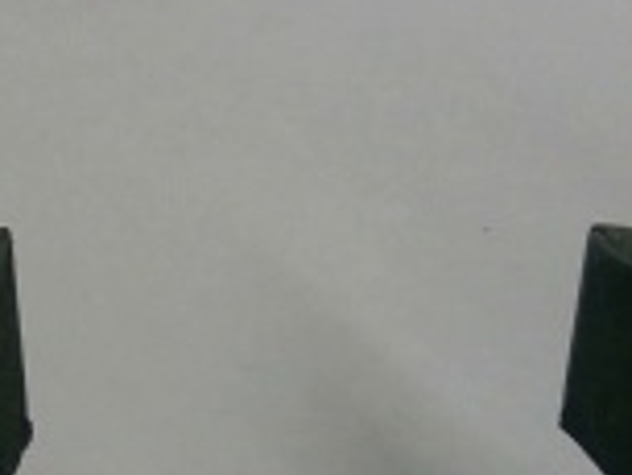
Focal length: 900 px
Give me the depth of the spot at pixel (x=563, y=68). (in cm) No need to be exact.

19

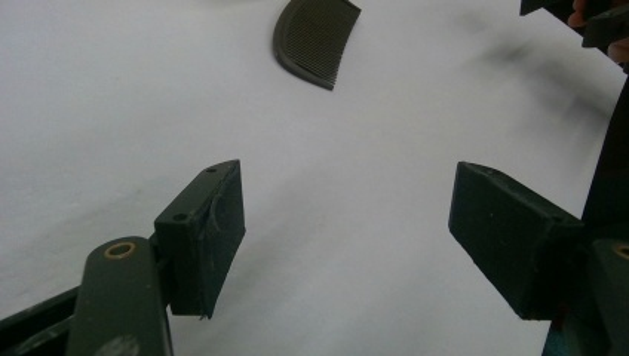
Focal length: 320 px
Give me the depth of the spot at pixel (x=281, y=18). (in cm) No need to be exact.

23

